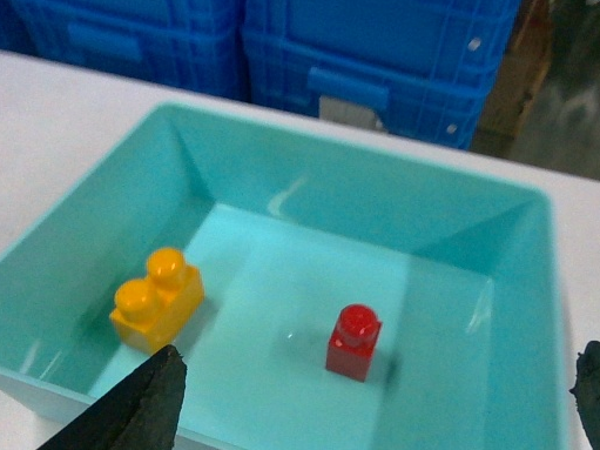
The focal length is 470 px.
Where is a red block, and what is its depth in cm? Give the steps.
Position in the image: (352, 340)
Edges: (332, 334), (375, 347)
Size in pixels = sqrt((375 - 332)^2 + (347 - 334)^2) = 45 px
Physical size ≈ 3.0 cm
Distance from the camera = focal length * physical size / size in pixels = 470 * 3.0 / 45 = 31.3 cm
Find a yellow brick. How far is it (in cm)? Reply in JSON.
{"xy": [156, 296], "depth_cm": 30.8}
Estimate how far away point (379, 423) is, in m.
0.32
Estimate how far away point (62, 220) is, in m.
0.29
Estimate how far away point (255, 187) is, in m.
0.41
